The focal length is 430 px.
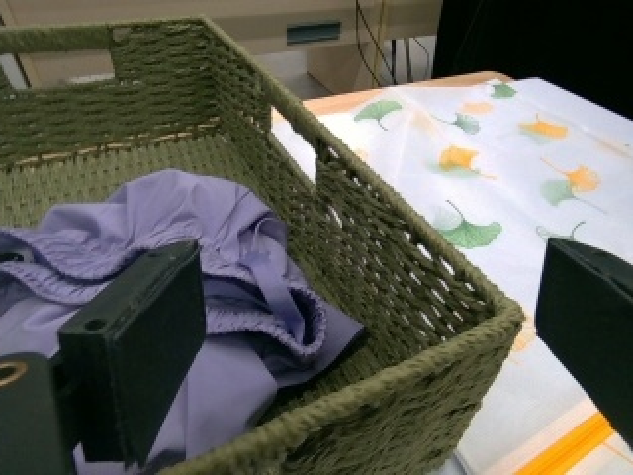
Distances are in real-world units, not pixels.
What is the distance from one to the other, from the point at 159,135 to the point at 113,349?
406 mm

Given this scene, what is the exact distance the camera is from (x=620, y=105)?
1.037 metres

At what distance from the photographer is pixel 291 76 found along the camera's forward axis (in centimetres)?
225.0

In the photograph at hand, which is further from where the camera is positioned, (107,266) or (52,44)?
(52,44)

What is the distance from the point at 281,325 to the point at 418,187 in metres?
0.235

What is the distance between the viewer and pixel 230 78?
1.183 feet

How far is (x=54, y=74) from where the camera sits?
1.231 metres

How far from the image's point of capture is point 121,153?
1.367ft

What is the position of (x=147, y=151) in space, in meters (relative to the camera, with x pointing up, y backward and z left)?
(0.084, -0.422, 0.165)

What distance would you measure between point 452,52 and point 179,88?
1359 millimetres

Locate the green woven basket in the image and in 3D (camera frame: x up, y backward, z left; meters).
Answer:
(402,287), at (-0.024, -0.204, -0.041)

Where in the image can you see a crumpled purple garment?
(204, 258)

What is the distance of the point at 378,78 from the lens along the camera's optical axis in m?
1.795

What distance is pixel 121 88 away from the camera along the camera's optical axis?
1.276 ft

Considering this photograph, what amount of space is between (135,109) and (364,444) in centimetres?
37.5

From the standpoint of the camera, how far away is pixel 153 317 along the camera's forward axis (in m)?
0.076

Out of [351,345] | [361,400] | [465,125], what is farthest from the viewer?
[465,125]

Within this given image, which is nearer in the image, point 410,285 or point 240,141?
point 410,285

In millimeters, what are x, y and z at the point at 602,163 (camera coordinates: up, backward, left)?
(79, -448, -305)
